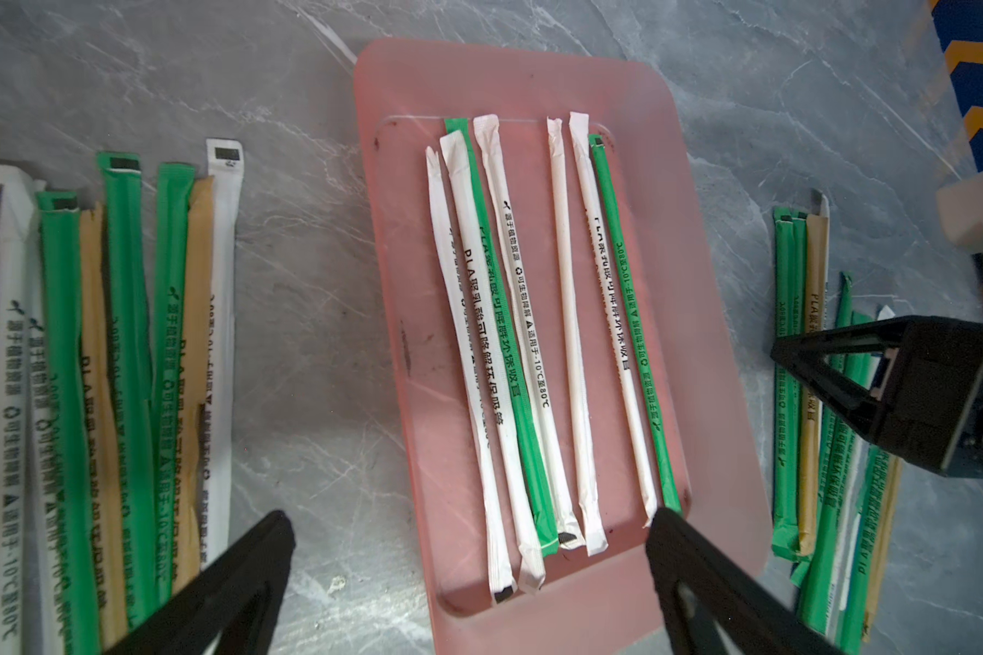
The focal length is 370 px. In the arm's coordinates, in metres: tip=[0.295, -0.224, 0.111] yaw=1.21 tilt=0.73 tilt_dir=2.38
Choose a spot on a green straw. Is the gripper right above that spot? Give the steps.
Green straw: pixel (664, 478)
Where the gripper would land: (414, 467)
Error right in the picture ≈ 0.153 m
Error up in the picture ≈ -0.014 m
Picture right, in the arm's axes = (cos(yaw), sin(yaw)) = (cos(1.21), sin(1.21)) = (0.353, 0.936)
Picture up, in the arm's axes = (-sin(yaw), cos(yaw)) = (-0.936, 0.353)
Move = error right × picture right + error up × picture up = 0.153 × (0.353, 0.936) + (-0.014) × (-0.936, 0.353) = (0.067, 0.138) m
Goal = tip + move = (0.295, -0.224) + (0.067, 0.138) = (0.362, -0.086) m
Distance to move = √(0.067² + 0.138²) = 0.153 m
Lined up (within 0.02 m)? 0.153 ≥ 0.02, so no
